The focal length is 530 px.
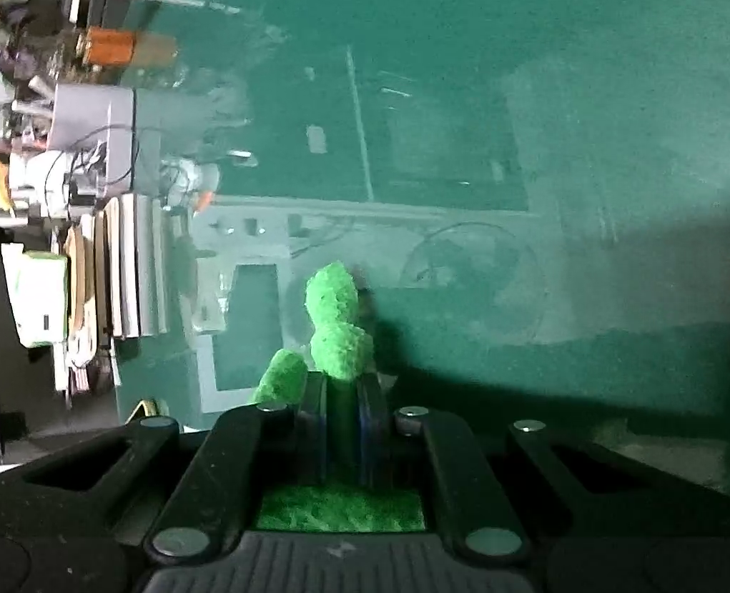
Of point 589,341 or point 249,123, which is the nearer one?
point 589,341

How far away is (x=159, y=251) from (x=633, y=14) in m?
0.399

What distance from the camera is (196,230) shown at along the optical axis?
0.343 m

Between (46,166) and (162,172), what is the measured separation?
0.755 feet

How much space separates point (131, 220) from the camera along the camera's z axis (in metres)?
0.490

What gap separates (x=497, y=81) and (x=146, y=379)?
45.5 centimetres

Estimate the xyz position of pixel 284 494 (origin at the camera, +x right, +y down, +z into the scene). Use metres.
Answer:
(-0.014, 0.037, 0.093)

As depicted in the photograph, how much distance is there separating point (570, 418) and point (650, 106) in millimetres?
80

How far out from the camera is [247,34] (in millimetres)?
270

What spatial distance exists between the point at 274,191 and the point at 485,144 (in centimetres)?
13.1

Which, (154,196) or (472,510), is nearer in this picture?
(472,510)

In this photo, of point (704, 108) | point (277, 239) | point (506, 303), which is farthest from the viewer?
point (277, 239)

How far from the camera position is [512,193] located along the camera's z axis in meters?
0.141

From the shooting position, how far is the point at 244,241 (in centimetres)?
28.1

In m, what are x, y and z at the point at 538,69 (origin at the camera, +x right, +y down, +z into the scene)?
(0.048, -0.060, 0.129)

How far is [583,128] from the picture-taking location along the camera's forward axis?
120 millimetres

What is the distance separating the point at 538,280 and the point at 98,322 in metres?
0.466

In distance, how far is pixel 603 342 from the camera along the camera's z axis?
121mm

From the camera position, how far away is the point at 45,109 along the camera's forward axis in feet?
1.503

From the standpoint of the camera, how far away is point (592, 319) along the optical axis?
123 mm

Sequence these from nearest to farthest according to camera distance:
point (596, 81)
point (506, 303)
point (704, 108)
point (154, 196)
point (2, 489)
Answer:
1. point (2, 489)
2. point (704, 108)
3. point (596, 81)
4. point (506, 303)
5. point (154, 196)

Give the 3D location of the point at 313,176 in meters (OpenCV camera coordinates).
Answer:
(-0.022, -0.051, 0.221)

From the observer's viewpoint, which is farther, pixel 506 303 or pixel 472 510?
pixel 506 303
